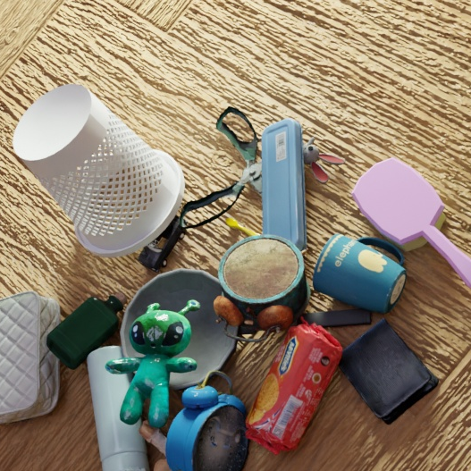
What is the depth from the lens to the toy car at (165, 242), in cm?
124.0
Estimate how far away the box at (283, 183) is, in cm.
117.2
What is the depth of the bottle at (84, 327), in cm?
121.5
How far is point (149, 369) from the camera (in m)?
1.07
